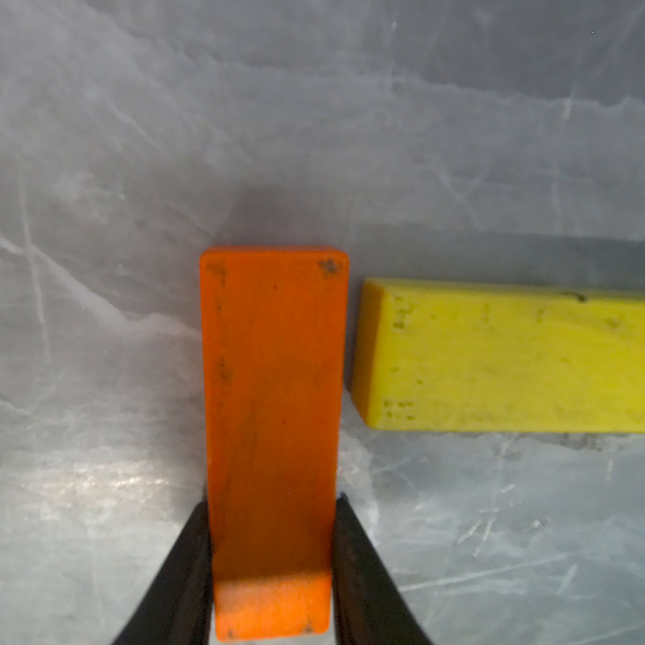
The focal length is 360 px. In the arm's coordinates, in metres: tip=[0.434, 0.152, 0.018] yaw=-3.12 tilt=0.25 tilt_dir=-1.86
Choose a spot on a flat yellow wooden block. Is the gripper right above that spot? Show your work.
Flat yellow wooden block: at (551, 363)
Where the gripper would land: (276, 522)
Offset right in the picture ≈ 0.058 m
Offset up in the picture ≈ 0.044 m
Picture right, in the arm's axes = (cos(yaw), sin(yaw)) = (cos(-3.12), sin(-3.12)) = (-1.000, -0.022)
Picture up, in the arm's axes = (-sin(yaw), cos(yaw)) = (0.022, -1.000)
Move = offset right * picture right + offset up * picture up = 0.058 * (-1.000, -0.022) + 0.044 * (0.022, -1.000) = (-0.057, -0.045) m
Target = tip + move = (0.434, 0.152) + (-0.057, -0.045) = (0.377, 0.107) m
Length of the move = sqrt((-0.057)^2 + (-0.045)^2) = 0.073 m
Lined up (within 0.02 m)? 0.073 >= 0.02, so no
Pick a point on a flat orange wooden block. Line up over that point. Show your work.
Flat orange wooden block: at (272, 418)
Where the gripper would land: (276, 522)
Offset right in the picture ≈ -0.002 m
Offset up in the picture ≈ 0.033 m
Picture right, in the arm's axes = (cos(yaw), sin(yaw)) = (cos(-3.12), sin(-3.12)) = (-1.000, -0.022)
Picture up, in the arm's axes = (-sin(yaw), cos(yaw)) = (0.022, -1.000)
Move = offset right * picture right + offset up * picture up = -0.002 * (-1.000, -0.022) + 0.033 * (0.022, -1.000) = (0.003, -0.033) m
Target = tip + move = (0.434, 0.152) + (0.003, -0.033) = (0.437, 0.119) m
Length of the move = sqrt(0.003^2 + (-0.033)^2) = 0.033 m
Lined up already (within 0.02 m)? 0.033 >= 0.02, so no
